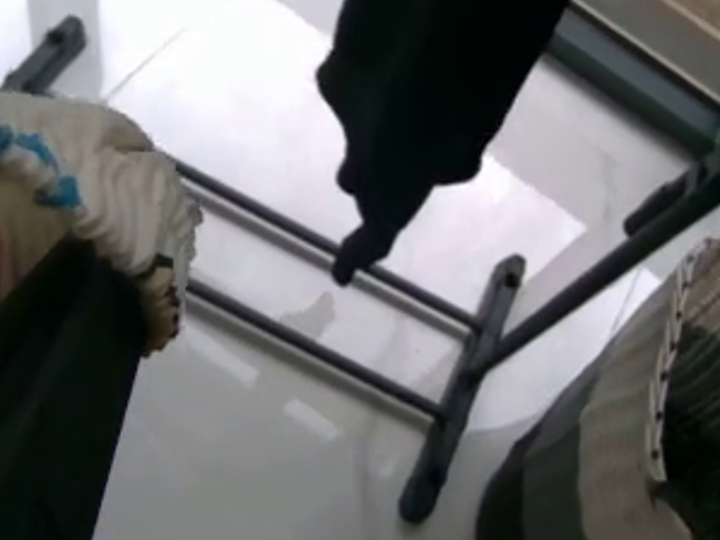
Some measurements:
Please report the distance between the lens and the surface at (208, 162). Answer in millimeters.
1121 millimetres.

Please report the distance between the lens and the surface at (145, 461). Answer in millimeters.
946 millimetres.

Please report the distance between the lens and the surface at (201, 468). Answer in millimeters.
959 millimetres.

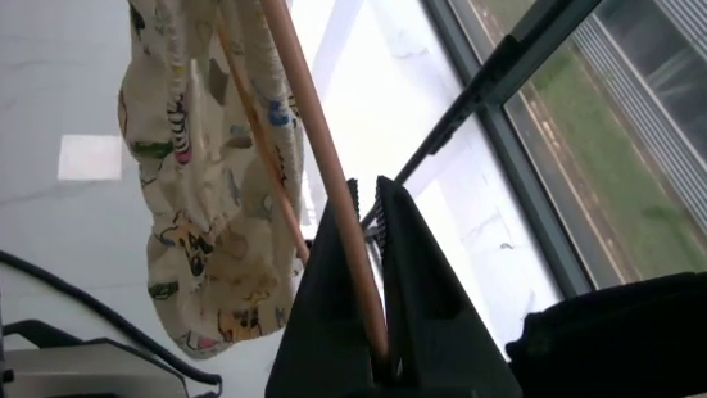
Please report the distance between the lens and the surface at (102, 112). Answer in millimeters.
1130 millimetres.

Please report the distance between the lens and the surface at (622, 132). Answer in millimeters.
1269 millimetres.

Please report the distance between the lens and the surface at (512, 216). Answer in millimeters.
1538 millimetres.

